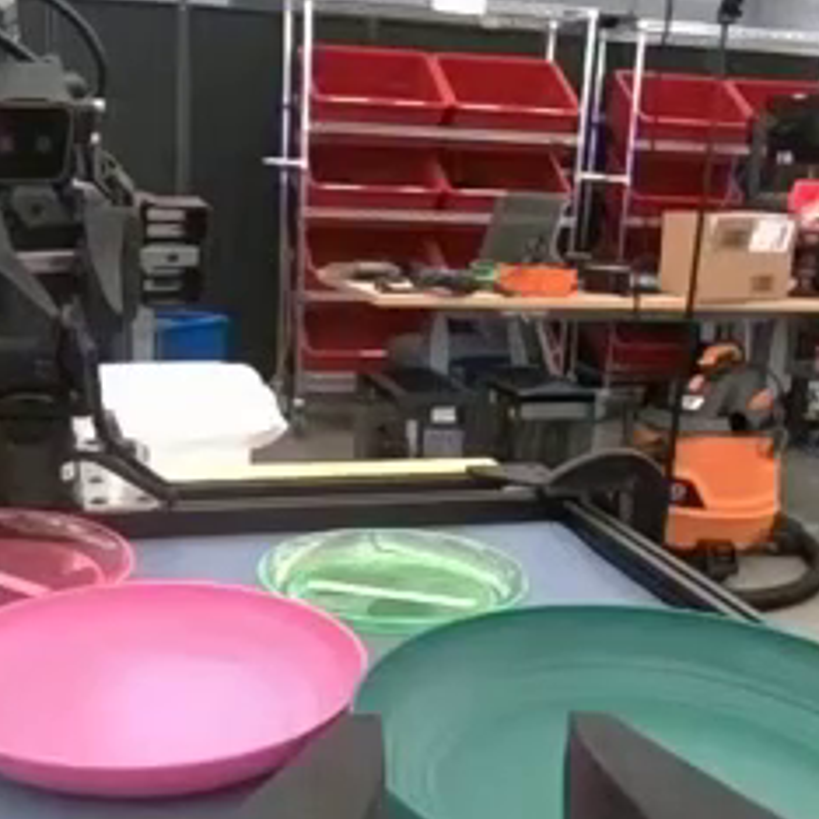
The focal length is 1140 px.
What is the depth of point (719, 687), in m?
0.519
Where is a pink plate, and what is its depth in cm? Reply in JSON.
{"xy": [138, 691], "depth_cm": 51.5}
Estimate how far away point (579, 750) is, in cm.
10.1
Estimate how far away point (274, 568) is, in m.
0.657
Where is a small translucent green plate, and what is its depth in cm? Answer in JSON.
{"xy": [397, 579], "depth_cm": 66.4}
